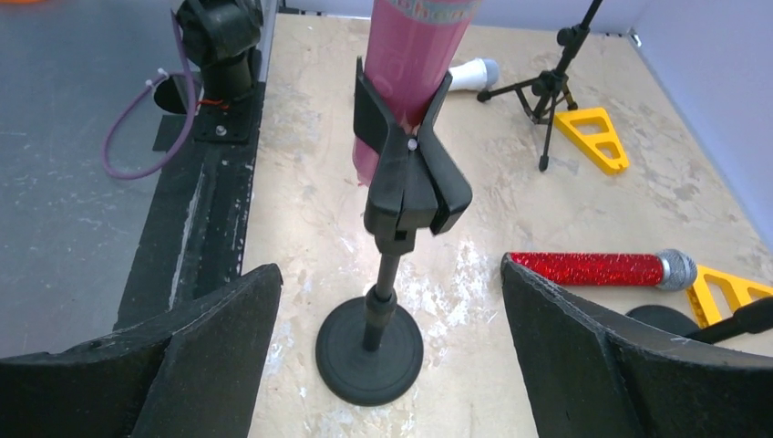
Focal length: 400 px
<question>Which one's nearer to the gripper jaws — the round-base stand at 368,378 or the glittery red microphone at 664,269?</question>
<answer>The round-base stand</answer>
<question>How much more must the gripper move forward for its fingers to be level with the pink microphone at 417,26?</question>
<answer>Around 5.3 cm</answer>
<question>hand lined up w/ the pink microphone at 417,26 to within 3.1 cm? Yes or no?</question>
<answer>No</answer>
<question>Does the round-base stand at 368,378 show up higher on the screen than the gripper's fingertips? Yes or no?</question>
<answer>No</answer>
